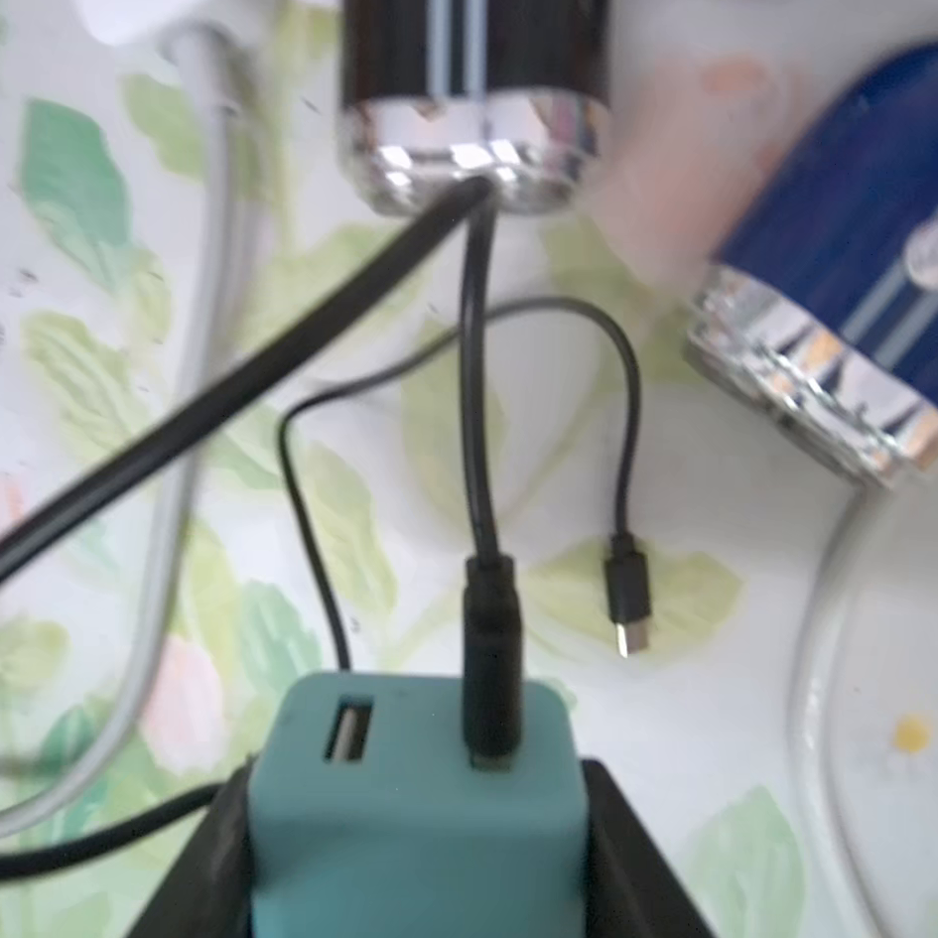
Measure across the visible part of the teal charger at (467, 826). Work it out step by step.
Actual size ≈ 3.8 cm
Endpoints: (249, 826), (588, 826)
Size in pixels = 588 - 249 = 339 px
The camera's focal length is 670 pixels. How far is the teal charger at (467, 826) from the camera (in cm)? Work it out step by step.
Depth = focal length · actual size / size in pixels = 670 · 3.8 / 339 = 7.5 cm
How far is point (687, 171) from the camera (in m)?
0.15
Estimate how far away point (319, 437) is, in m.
0.18
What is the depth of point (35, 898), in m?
0.21
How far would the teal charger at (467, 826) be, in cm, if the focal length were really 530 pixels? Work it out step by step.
Depth = focal length · actual size / size in pixels = 530 · 3.8 / 339 = 5.9 cm
